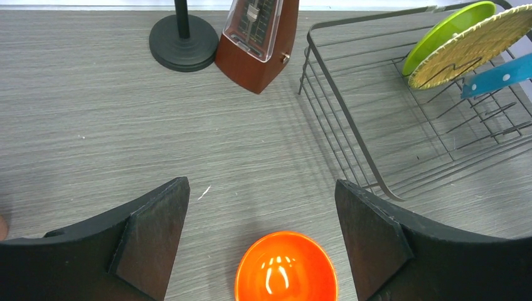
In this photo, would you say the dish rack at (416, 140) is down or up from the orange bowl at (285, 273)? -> up
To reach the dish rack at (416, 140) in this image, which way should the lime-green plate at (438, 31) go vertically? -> down
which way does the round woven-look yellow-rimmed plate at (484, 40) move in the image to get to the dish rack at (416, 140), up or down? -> down
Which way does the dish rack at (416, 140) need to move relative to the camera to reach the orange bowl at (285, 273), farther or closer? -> closer
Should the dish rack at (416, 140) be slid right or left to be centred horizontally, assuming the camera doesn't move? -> left
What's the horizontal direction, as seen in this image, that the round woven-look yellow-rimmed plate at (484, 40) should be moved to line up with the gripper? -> left
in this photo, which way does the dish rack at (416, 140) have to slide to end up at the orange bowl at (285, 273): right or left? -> left
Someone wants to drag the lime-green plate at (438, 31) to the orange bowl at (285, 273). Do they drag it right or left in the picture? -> left
